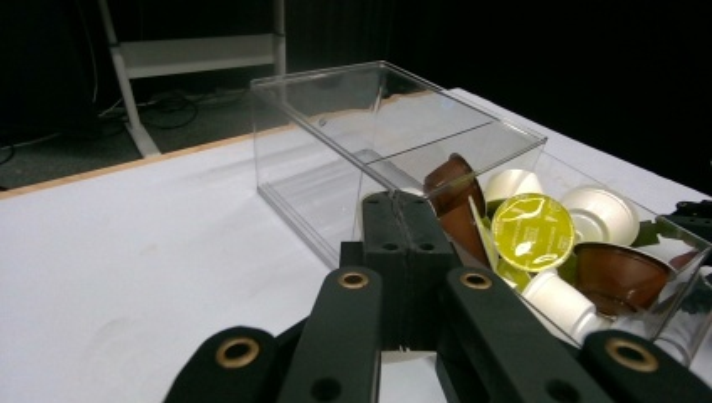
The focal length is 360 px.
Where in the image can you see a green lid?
(531, 229)

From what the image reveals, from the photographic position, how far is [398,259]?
81 mm

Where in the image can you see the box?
(336, 126)

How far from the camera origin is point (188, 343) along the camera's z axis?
0.270 metres

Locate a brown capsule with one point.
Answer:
(615, 274)
